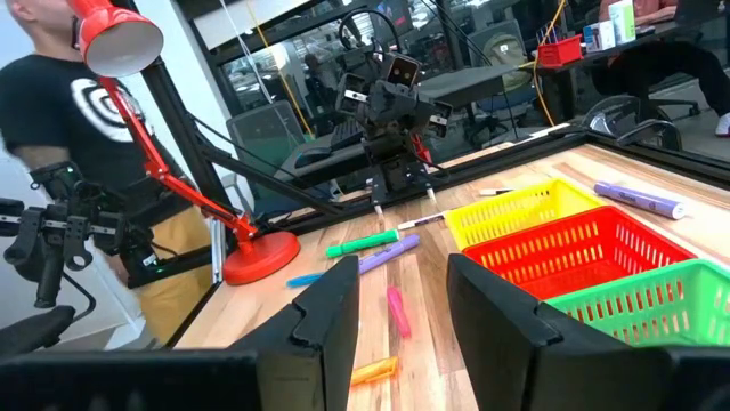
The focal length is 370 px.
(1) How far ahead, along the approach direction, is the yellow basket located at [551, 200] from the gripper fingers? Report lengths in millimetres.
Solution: 342 millimetres
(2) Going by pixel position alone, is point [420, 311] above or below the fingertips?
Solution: Below
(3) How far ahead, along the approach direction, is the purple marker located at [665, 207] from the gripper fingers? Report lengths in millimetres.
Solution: 278 millimetres
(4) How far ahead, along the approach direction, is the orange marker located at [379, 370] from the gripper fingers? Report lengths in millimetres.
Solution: 166 millimetres
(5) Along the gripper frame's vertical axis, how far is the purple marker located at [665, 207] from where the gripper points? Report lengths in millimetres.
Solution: Down by 87 millimetres
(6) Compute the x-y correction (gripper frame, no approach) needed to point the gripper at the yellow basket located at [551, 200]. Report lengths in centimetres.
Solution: Right by 21.6 centimetres and down by 10.2 centimetres
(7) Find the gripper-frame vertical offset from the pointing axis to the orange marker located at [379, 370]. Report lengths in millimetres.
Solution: Down by 204 millimetres
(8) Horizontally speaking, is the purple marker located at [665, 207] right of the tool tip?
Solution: Yes
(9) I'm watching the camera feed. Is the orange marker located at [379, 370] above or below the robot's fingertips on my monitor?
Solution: Below
